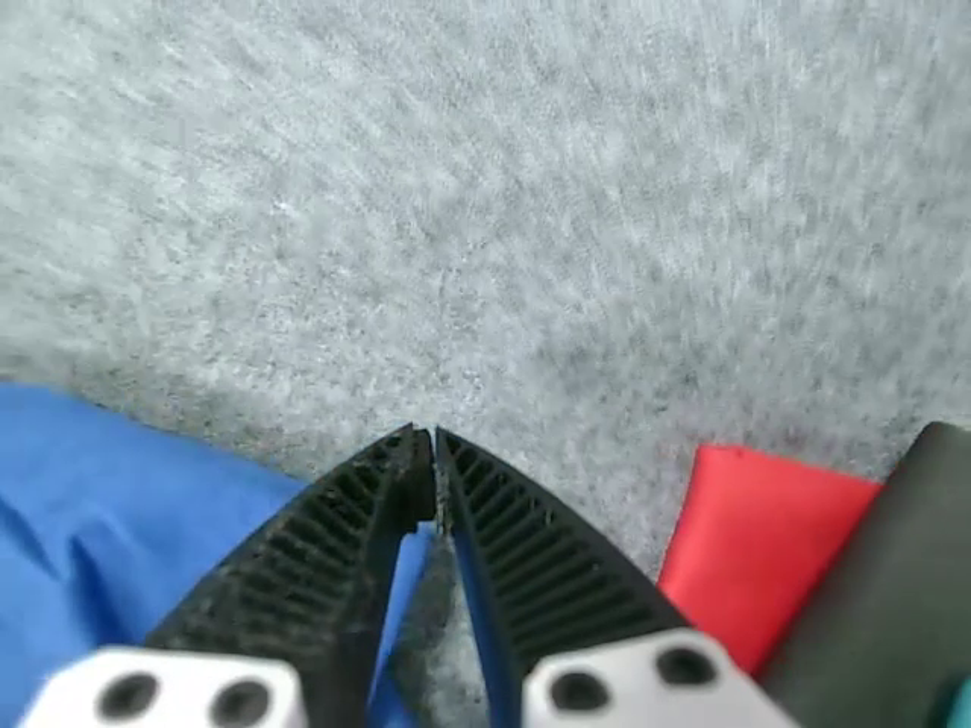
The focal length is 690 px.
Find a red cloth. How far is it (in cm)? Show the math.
Location: (766, 524)
Edge pixels: (687, 494), (818, 581)
Apparent span = √((818 - 687)² + (581 - 494)²) = 157 px
Actual span ≈ 3.3 cm
Distance from the camera = focal length · actual span / apparent span = 690 · 3.3 / 157 = 14.5 cm
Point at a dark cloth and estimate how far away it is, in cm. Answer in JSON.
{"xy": [895, 608], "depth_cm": 13.3}
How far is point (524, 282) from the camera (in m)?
0.16
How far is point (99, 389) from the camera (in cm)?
16.2
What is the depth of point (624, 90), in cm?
15.3
